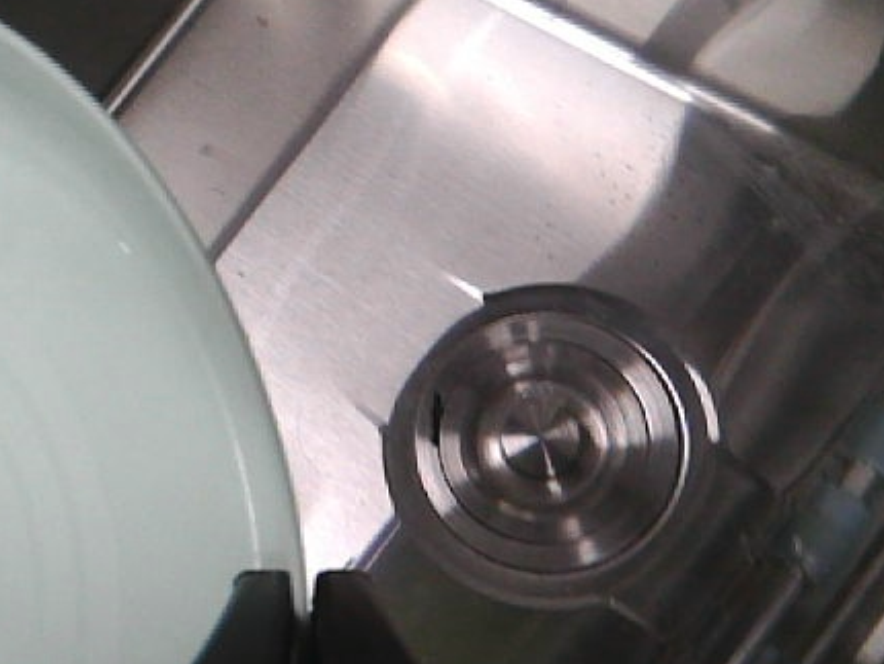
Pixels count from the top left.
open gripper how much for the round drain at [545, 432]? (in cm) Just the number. 12
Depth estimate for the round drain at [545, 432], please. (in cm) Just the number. 44
